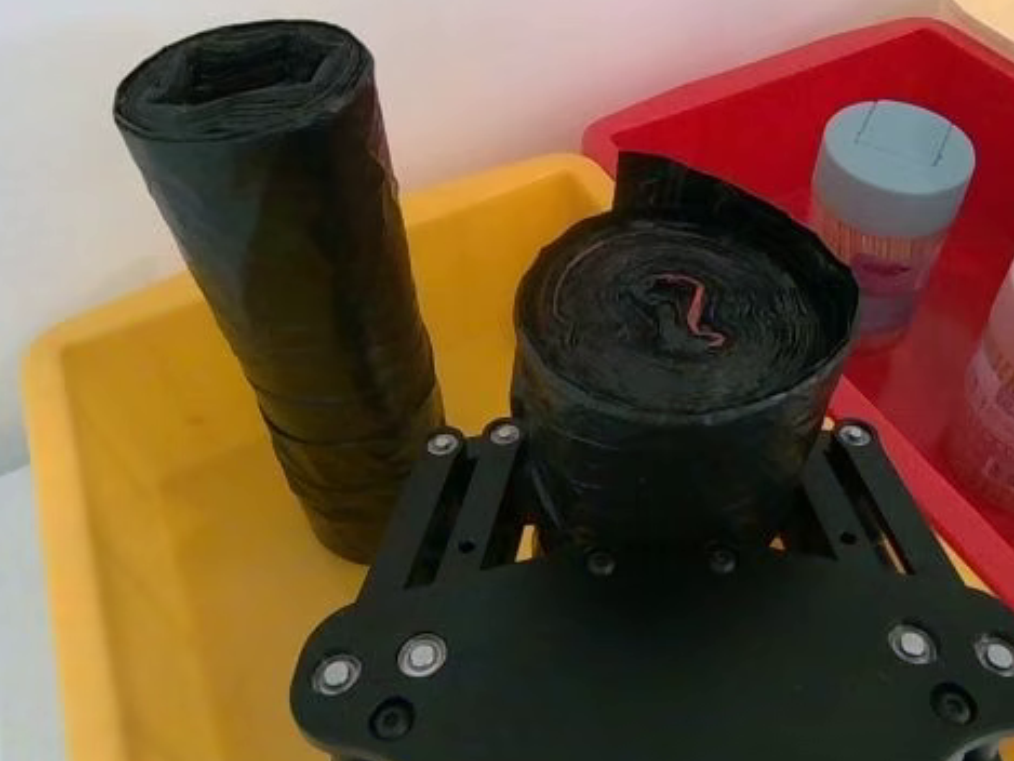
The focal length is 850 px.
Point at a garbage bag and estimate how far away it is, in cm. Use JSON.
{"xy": [675, 329], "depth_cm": 12.2}
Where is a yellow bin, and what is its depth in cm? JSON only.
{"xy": [98, 468], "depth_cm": 22.6}
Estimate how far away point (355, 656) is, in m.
0.11
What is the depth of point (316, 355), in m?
0.19
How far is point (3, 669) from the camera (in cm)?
23.5
